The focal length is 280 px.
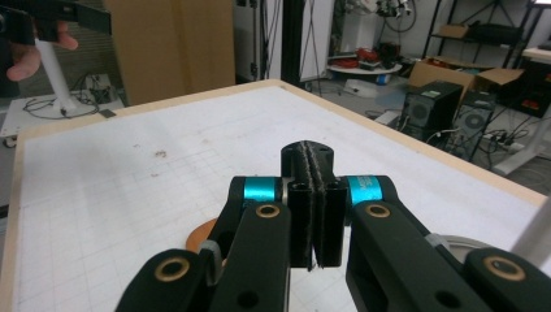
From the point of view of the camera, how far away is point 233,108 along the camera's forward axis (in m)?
0.587

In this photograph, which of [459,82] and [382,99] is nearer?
[459,82]

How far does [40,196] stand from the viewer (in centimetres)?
34.2

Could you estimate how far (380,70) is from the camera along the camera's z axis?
2.807m

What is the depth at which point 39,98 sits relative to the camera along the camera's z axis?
6.991 feet

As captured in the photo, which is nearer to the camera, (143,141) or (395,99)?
(143,141)

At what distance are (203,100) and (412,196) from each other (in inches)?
18.12

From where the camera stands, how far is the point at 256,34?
1.663 m

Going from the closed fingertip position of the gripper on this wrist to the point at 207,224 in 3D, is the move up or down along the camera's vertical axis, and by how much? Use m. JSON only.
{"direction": "down", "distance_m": 0.066}

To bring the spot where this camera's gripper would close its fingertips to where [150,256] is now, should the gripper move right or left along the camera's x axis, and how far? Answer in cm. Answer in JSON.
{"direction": "left", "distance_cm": 12.9}

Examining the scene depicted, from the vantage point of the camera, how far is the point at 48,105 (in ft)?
6.566

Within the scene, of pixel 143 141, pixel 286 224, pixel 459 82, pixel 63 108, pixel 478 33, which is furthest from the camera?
pixel 478 33

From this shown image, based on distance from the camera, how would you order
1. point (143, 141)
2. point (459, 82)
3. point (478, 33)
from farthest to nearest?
point (478, 33), point (459, 82), point (143, 141)

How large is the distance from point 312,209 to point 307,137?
417mm

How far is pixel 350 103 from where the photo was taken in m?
2.428

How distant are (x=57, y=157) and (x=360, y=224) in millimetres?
493

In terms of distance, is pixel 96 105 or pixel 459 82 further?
pixel 459 82

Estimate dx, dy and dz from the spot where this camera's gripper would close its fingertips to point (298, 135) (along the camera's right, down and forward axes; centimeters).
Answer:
(3.1, -4.0, 37.5)

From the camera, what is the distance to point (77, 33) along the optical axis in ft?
6.727

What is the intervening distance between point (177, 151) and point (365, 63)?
9.363 ft

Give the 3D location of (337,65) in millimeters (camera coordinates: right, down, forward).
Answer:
(628, -911, 2862)

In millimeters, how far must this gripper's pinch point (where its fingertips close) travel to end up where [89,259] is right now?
259

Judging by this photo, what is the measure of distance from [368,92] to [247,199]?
276.6 cm

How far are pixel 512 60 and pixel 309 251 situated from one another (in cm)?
333.0

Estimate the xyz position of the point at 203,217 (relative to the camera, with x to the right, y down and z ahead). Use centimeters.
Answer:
(-8.0, 7.0, 31.5)

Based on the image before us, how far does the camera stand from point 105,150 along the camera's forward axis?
1.437 ft

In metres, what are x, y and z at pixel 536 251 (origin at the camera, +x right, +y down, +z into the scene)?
(0.175, 0.064, 0.189)
